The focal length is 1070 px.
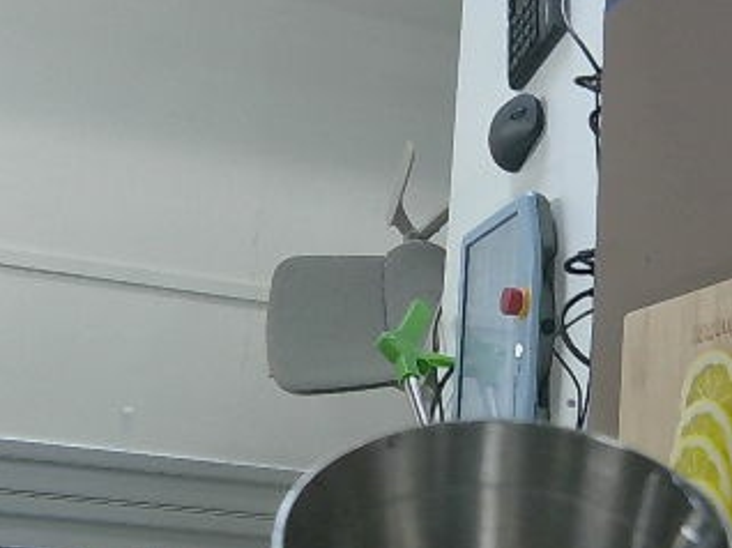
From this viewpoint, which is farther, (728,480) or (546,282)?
(546,282)

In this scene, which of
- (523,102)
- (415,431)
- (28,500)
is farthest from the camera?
(523,102)

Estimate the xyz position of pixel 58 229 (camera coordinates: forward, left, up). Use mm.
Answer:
(2604, 737, 107)

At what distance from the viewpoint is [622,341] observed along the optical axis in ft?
2.33

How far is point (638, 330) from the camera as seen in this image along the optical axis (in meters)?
0.66

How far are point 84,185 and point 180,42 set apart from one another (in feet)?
1.48

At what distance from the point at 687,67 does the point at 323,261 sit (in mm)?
1671

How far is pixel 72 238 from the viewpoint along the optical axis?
260.8 centimetres

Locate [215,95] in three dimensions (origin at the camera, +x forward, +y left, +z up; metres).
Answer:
(2.766, 0.385, 0.456)

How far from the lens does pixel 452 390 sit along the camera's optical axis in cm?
129.0

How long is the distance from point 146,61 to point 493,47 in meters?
1.54

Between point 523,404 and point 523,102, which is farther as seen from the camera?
point 523,102

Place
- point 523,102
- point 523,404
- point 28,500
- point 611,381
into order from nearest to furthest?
point 28,500
point 611,381
point 523,404
point 523,102

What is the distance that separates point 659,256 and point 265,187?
2.13 meters

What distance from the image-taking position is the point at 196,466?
0.65 m

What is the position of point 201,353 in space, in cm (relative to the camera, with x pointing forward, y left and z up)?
(262.7, 40.1, -19.4)

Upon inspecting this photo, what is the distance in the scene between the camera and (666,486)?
0.17 metres

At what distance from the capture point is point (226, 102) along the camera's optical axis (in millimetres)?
2769

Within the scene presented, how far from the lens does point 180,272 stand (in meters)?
2.65

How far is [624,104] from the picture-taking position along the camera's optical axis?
0.76 meters

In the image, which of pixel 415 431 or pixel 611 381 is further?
pixel 611 381

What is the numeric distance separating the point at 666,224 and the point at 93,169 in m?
2.17

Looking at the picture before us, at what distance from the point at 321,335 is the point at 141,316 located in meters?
0.65
